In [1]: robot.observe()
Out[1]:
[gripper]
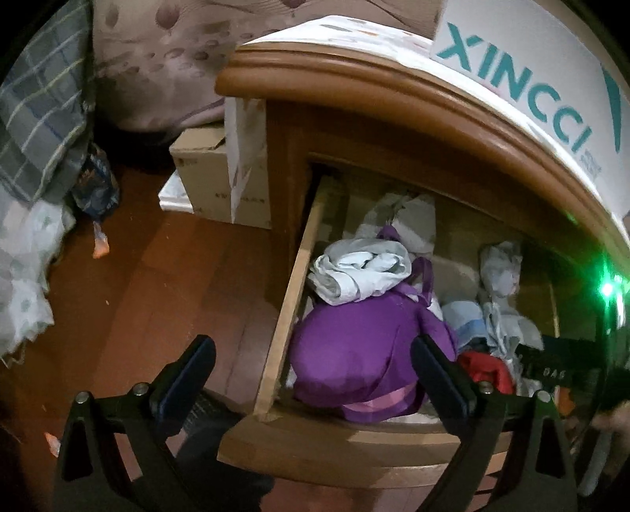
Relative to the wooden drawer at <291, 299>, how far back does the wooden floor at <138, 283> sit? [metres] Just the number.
0.317
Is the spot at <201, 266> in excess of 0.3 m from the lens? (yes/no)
Yes
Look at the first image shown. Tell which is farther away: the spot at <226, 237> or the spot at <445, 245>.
spot at <226, 237>
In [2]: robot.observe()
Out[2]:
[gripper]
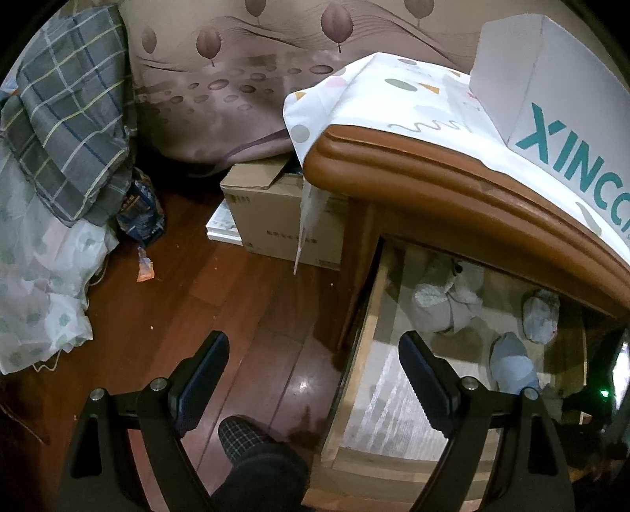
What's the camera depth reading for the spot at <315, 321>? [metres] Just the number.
0.554
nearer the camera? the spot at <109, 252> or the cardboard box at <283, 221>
cardboard box at <283, 221>
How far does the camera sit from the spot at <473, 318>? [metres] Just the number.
0.276
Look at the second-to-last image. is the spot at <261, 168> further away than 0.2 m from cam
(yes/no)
Yes
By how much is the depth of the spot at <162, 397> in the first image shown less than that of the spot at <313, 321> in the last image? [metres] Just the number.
0.495
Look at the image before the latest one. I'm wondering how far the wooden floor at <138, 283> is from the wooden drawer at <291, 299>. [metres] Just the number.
0.540
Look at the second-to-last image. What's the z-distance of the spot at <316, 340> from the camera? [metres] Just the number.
0.181
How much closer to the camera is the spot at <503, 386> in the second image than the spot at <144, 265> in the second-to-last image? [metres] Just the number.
0.328
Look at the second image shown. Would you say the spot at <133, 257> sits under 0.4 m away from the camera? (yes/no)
No
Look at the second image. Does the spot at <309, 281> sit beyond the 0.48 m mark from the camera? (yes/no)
Yes
